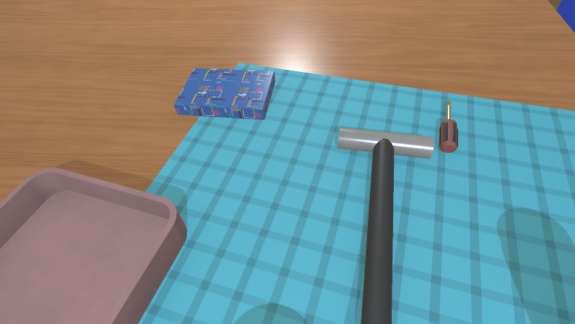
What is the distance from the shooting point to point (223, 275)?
332mm

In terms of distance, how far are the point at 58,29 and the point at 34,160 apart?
0.39 m

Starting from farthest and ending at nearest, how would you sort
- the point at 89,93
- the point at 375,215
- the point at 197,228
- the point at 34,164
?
the point at 89,93
the point at 34,164
the point at 197,228
the point at 375,215

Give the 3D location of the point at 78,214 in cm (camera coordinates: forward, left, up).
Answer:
(38.5, 23.7, -5.9)

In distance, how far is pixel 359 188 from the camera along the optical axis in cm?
39.2

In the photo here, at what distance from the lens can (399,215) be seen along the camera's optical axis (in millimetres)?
365

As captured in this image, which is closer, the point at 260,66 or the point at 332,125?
the point at 332,125

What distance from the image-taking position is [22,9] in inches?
30.31

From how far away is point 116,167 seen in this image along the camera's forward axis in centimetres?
43.5

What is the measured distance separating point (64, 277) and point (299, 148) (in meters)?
0.29

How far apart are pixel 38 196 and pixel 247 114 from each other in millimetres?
267

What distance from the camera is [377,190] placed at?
36.0cm

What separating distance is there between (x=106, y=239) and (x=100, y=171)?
0.358ft

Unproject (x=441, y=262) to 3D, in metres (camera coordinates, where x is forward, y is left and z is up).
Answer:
(0.329, -0.149, -0.097)

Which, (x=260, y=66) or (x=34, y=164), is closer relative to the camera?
(x=34, y=164)

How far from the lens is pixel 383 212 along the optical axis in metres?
0.34

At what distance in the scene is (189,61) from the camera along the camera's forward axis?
58.8cm
